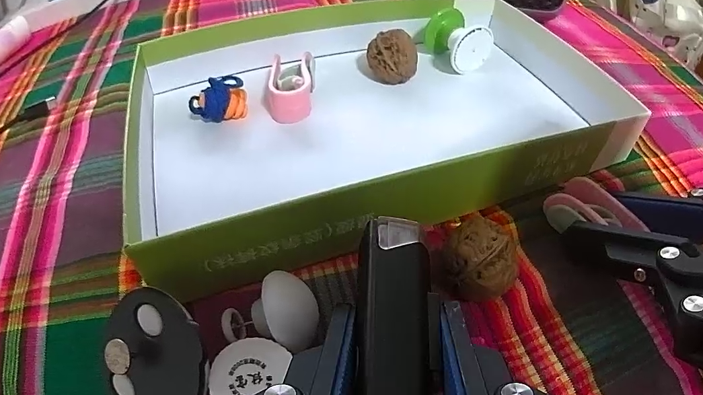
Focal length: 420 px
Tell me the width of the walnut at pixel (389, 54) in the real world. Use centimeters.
2.8 cm
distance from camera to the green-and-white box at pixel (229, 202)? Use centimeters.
16.2 cm
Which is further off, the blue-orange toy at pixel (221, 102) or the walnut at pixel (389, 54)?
The walnut
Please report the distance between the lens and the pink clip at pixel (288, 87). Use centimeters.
20.1 cm
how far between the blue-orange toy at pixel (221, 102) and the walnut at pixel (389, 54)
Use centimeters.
9.3 cm
